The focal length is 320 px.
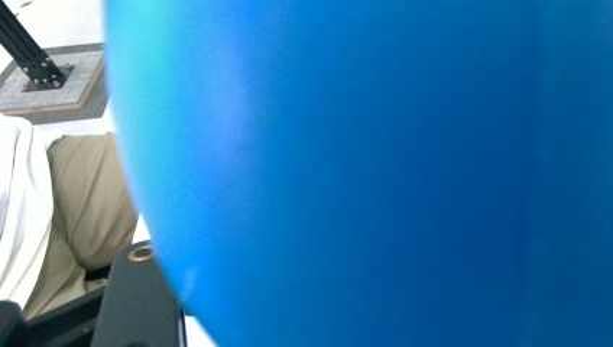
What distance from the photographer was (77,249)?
36.7 centimetres

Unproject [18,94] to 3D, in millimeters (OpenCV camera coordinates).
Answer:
(-1312, -357, 1422)

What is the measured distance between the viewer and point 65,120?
1.276 meters

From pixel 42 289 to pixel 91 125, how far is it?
117.9 cm

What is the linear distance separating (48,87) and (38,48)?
0.584 feet

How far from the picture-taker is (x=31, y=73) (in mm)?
1458

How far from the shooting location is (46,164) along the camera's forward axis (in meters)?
0.349

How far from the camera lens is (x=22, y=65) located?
4.696 feet

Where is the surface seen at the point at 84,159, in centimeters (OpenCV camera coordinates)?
(-26.4, -1.6, 37.2)

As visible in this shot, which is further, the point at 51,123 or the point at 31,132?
the point at 51,123

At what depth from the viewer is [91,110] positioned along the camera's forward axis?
1305mm

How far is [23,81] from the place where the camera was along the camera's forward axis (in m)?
1.479

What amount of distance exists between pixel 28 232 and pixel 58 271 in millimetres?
49

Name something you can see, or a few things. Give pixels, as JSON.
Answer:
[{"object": "blue wall", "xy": [376, 174]}]

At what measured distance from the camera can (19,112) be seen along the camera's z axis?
1.343m

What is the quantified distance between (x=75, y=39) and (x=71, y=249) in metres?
1.823
